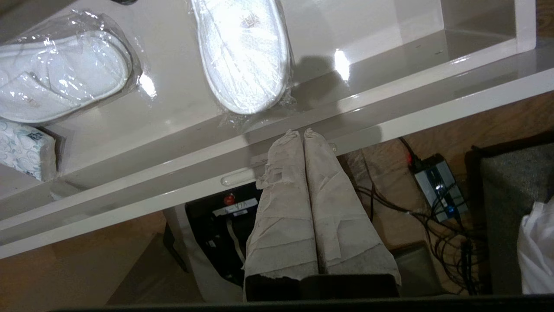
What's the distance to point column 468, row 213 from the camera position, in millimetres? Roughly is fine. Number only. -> 961
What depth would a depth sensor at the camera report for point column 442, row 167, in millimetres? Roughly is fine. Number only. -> 880
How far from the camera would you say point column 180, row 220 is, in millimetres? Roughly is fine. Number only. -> 769
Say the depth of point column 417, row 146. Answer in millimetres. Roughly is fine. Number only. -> 888
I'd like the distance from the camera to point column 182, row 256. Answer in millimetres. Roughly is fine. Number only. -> 842
